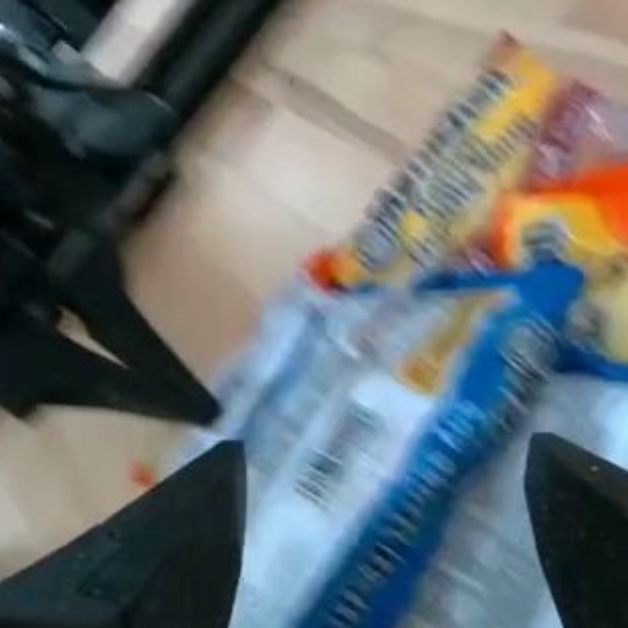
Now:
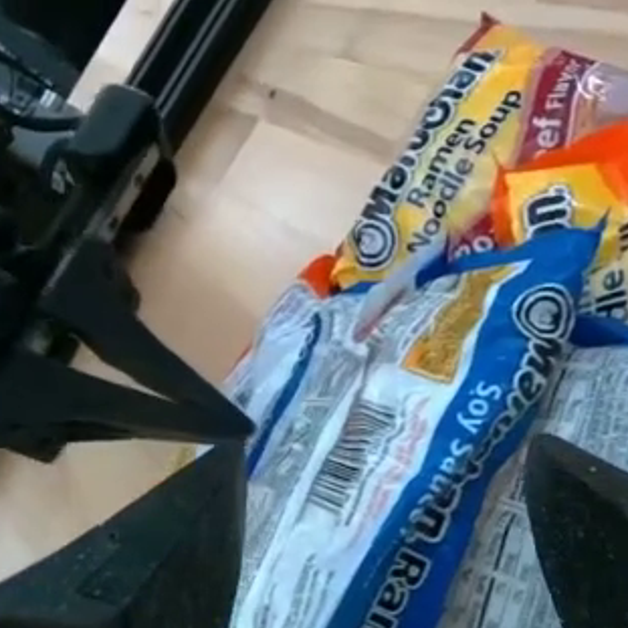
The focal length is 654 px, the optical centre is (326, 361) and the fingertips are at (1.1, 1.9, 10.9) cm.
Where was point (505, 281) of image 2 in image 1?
[493, 306]
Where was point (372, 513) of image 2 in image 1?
[349, 507]
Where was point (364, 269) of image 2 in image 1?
[365, 269]
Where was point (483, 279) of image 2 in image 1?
[473, 301]
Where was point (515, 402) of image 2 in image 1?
[490, 420]
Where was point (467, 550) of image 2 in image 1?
[436, 550]
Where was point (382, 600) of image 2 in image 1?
[352, 587]
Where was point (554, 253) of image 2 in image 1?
[542, 283]
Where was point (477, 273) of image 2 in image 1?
[468, 294]
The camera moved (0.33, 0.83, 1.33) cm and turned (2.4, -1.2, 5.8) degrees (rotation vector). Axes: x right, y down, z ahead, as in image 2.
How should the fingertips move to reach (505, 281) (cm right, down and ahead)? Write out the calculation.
In image 1: (493, 306)
Lens distortion: small
Corrected for the turn = (493, 306) rotated by (-2.4, 1.2, -5.8) degrees = (502, 316)
Shift in y = 316 - 281 = 35 px
Pixels from centre = 316 - 361 = -45 px
Depth = (focal length × move down - pixels from centre × move ahead) / shift = (654 × 0.83 - (-45) × 1.33) / 35 = (542.82 - (-59.85)) / 35 = 602.67 / 35 = 17.2 cm
Right of the camera = (x - centre x) × depth / focal length = (505 - 326) × 17.2 / 654 = 4.7 cm
Down from the camera = (y - centre y) × depth / focal length = (281 - 361) × 17.2 / 654 = -2.1 cm
From the fingertips = (right, down, depth) - fingertips = (4.7, -2.1, 17.2) - (1.1, 1.9, 10.9) = (3.6, -4.0, 6.3) cm
Between the fingers? no
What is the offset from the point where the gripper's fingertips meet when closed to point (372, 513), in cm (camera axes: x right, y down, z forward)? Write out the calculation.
In image 1: (349, 507)
Lens distortion: small
Corrected for the turn = (349, 507) rotated by (-2.4, 1.2, -5.8) degrees = (379, 532)
Shift in y = 532 - 513 = 19 px
Pixels from centre = 532 - 361 = 171 px
Depth = (focal length × move down - pixels from centre × move ahead) / shift = (654 × 0.83 - 171 × 1.33) / 19 = (542.82 - 227.43) / 19 = 315.39 / 19 = 16.6 cm
Right of the camera = (x - centre x) × depth / focal length = (372 - 326) × 16.6 / 654 = 1.2 cm
Down from the camera = (y - centre y) × depth / focal length = (513 - 361) × 16.6 / 654 = 3.9 cm
From the fingertips = (right, down, depth) - fingertips = (1.2, 3.9, 16.6) - (1.1, 1.9, 10.9) = (0.1, 2.0, 5.7) cm
Between the fingers? no
